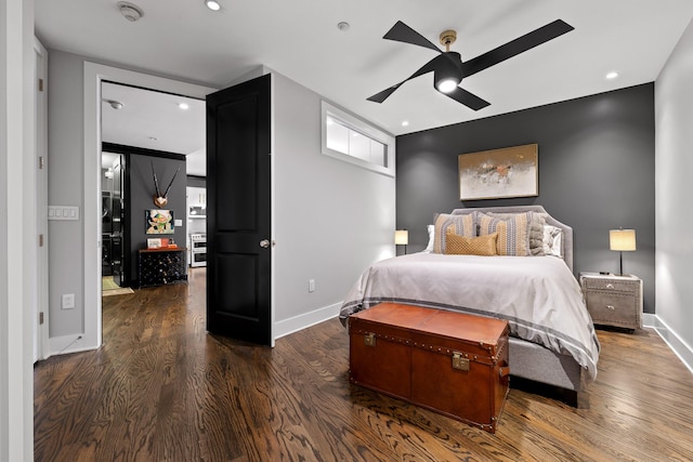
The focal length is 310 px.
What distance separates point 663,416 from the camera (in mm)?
1701

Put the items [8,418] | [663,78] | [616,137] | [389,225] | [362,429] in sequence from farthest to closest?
[389,225] → [616,137] → [663,78] → [362,429] → [8,418]

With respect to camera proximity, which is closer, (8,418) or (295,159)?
(8,418)

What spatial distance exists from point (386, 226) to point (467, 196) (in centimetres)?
123

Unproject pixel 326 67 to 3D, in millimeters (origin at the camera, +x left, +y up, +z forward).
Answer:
(188, 1533, 2939)

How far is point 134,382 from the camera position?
6.95 feet

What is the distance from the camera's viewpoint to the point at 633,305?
3002 millimetres

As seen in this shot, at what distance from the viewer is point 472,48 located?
260cm

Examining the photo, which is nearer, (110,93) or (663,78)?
(663,78)

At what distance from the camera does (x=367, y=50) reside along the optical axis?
2646 mm

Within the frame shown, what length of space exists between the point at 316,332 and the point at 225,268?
1.09 m

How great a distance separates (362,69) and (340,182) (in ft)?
4.16

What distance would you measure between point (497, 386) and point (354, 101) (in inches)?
126

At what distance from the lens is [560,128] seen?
12.4 ft

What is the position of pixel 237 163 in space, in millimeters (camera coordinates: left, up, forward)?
(1033, 637, 2977)

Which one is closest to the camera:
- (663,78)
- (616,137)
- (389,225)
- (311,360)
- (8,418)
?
(8,418)

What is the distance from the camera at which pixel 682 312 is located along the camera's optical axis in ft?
8.07

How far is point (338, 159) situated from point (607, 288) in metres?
3.12

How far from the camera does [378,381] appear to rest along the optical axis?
1952 millimetres

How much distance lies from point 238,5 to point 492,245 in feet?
9.86

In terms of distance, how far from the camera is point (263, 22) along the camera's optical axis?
2299mm

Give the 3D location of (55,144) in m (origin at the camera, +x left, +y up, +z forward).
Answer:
(2.40, 0.72, 2.59)

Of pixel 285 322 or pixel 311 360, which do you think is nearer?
pixel 311 360
